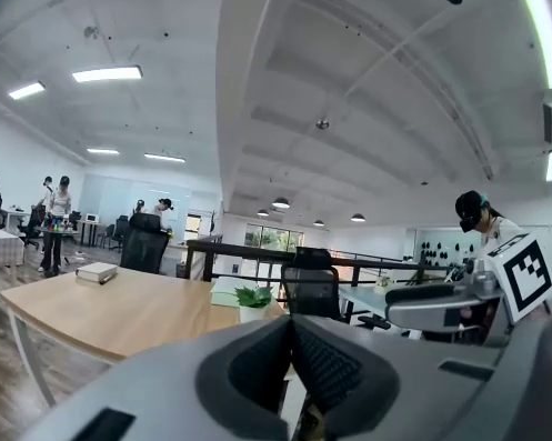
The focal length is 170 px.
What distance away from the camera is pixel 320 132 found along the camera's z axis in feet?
11.29

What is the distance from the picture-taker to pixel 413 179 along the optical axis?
4171 millimetres

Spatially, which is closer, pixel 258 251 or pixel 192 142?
pixel 258 251

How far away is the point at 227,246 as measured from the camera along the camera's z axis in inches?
46.60

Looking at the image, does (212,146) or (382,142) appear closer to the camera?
(382,142)

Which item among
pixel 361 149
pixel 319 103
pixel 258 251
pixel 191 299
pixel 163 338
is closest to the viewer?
pixel 163 338

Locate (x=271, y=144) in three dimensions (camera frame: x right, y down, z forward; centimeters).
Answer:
(-13.0, -200.1, 424.8)

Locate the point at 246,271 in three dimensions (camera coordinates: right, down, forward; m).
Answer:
(-1.519, 2.546, 8.064)

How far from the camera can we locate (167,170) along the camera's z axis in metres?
4.90

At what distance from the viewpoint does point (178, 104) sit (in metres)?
3.02

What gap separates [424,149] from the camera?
9.320 feet

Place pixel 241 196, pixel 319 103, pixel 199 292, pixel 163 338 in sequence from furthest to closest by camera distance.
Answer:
pixel 241 196 → pixel 319 103 → pixel 199 292 → pixel 163 338

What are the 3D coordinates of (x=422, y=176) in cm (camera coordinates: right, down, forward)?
(423.0, -138.1, 382.3)

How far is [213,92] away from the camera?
2708 mm

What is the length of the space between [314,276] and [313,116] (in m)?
3.14

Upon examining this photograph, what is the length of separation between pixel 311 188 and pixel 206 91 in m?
4.50

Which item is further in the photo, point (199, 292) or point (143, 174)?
point (143, 174)

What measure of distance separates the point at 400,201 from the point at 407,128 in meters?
3.16

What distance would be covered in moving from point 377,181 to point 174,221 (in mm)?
6610

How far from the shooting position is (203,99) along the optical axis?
113.37 inches

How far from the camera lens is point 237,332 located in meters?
0.08

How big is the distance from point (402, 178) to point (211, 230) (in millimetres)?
6200

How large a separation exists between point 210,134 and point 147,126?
1846mm
